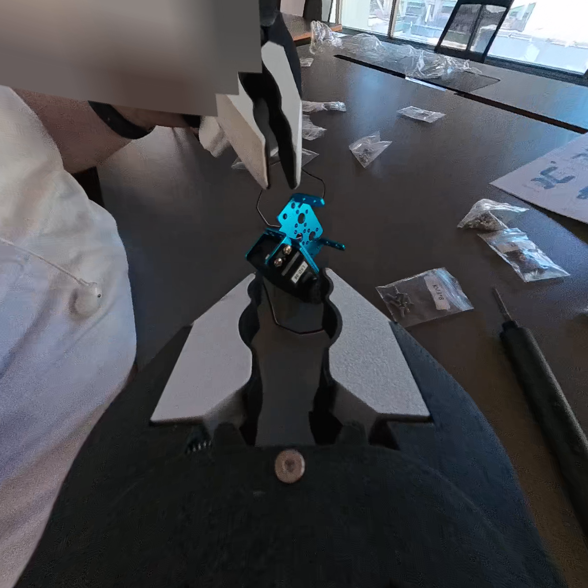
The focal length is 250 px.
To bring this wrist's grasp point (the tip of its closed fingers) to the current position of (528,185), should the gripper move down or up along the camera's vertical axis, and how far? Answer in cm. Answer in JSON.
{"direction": "up", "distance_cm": 10.6}

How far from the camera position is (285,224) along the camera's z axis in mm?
167

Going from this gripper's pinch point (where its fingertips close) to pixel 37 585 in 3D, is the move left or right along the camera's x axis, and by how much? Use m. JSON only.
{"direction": "left", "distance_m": 0.040}

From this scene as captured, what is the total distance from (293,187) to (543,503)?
226 mm

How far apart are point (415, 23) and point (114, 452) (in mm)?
4960

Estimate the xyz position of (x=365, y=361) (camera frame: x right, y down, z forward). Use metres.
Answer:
(0.023, 0.021, 0.078)

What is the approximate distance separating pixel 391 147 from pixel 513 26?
383.2cm

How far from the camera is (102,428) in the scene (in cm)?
6.1

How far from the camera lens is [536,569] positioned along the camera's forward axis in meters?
0.04

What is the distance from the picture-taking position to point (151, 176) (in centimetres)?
33.0

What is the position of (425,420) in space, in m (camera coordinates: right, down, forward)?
(0.033, 0.032, 0.062)

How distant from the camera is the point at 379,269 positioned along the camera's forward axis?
21.5 centimetres

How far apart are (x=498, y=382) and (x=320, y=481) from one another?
166 millimetres

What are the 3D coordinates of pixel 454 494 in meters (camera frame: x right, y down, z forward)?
(0.030, 0.037, 0.046)

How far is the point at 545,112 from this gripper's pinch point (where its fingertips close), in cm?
51.1

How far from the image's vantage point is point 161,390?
0.227ft

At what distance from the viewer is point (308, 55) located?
638mm

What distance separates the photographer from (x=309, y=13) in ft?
8.63

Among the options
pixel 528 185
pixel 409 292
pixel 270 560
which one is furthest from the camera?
pixel 528 185

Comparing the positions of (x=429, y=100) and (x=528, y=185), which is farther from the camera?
(x=429, y=100)

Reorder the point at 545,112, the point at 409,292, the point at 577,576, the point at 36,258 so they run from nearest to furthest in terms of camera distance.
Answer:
the point at 577,576 < the point at 36,258 < the point at 409,292 < the point at 545,112

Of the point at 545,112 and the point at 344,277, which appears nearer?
the point at 344,277

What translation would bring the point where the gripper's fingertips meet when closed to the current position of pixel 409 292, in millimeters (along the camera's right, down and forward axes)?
(95, 12, 45)

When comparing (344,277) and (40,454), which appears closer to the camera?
(40,454)

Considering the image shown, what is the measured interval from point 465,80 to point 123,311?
2.217 ft

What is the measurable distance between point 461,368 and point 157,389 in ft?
0.58

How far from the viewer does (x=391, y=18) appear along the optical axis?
3307 millimetres
